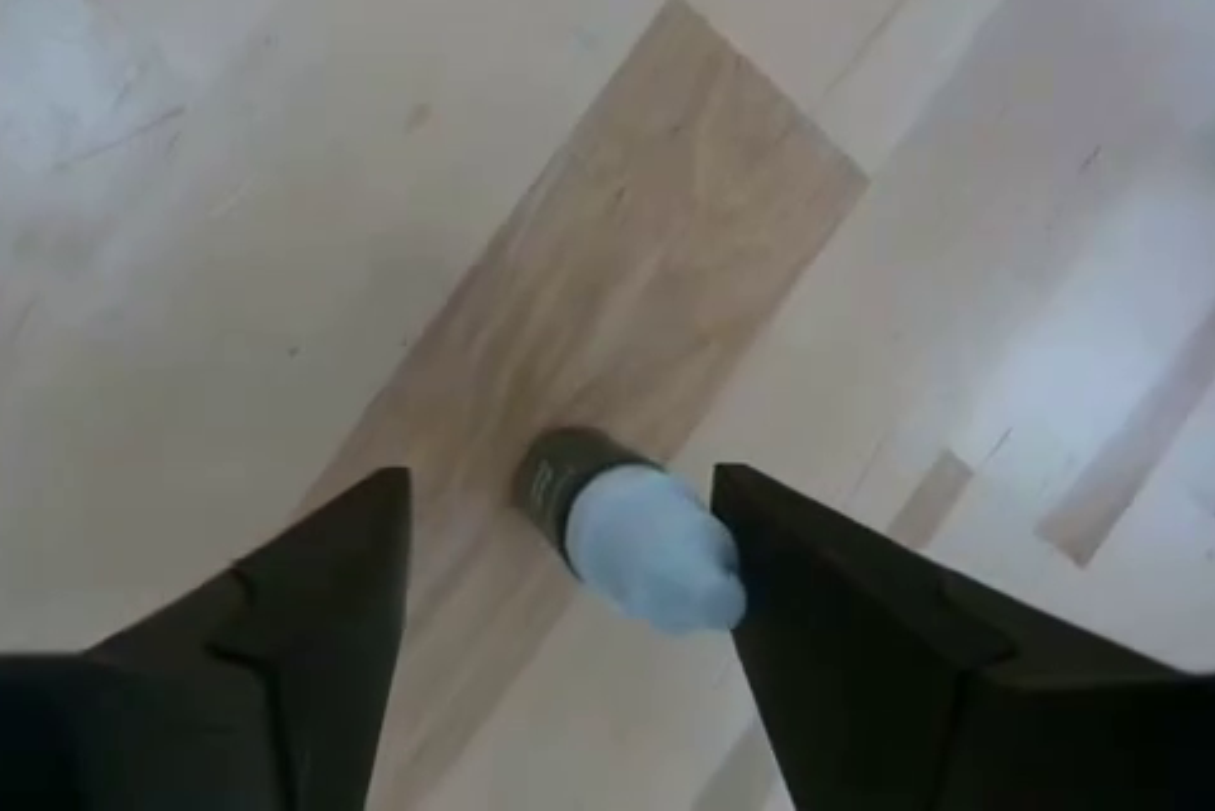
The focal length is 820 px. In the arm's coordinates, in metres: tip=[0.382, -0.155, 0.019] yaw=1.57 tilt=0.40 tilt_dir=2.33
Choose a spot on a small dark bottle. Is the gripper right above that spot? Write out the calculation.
Small dark bottle: at (627, 541)
Going straight down, the gripper lands at: (569, 507)
Offset right in the picture ≈ 0.003 m
Offset up in the picture ≈ -0.002 m
Picture right, in the arm's axes = (cos(yaw), sin(yaw)) = (cos(1.57), sin(1.57)) = (0.001, 1.000)
Picture up, in the arm's axes = (-sin(yaw), cos(yaw)) = (-1.000, 0.001)
Move = offset right × picture right + offset up × picture up = 0.003 × (0.001, 1.000) + (-0.002) × (-1.000, 0.001) = (0.002, 0.003) m
Target = tip + move = (0.382, -0.155) + (0.002, 0.003) = (0.384, -0.152) m
Length of the move = √(0.002² + 0.003²) = 0.004 m
Lined up (within 0.02 m)? 0.004 < 0.02, so yes
